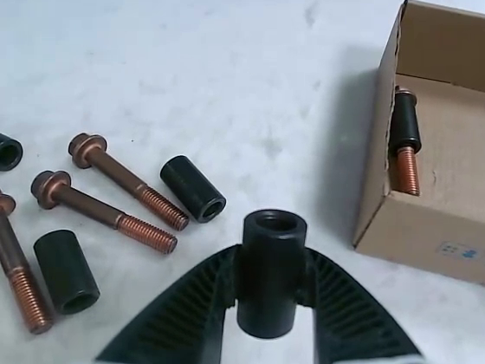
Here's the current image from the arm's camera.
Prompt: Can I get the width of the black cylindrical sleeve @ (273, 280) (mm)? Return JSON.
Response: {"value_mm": 20}

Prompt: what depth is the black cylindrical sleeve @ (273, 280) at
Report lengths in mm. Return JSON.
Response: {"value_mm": 118}

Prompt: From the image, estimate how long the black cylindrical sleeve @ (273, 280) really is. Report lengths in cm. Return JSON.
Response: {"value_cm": 4}

